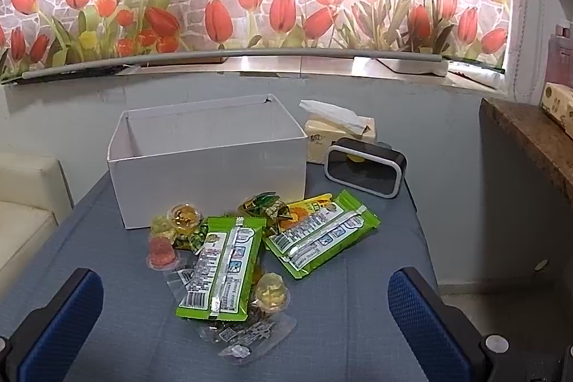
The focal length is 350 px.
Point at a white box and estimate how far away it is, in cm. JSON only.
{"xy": [209, 155], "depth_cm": 47.1}
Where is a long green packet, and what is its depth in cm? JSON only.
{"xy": [339, 223], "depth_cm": 44.9}
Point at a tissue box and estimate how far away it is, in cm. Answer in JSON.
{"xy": [321, 132], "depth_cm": 61.4}
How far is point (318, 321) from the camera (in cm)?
35.5
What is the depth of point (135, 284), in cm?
41.1
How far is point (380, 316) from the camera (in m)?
0.350
